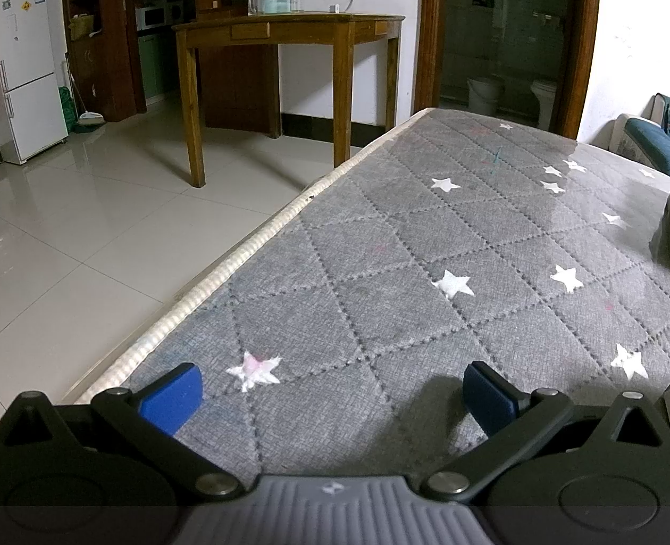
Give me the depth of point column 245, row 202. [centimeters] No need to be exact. It's about 162 centimetres away.
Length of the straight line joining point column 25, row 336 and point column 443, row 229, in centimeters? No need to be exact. They're about 130 centimetres apart.
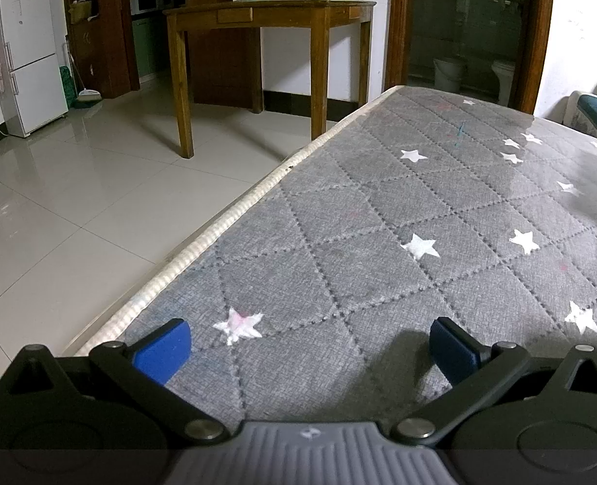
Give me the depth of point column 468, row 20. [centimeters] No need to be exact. It's about 300 centimetres away.
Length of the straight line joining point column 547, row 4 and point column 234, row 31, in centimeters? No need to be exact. They're about 184 centimetres apart.
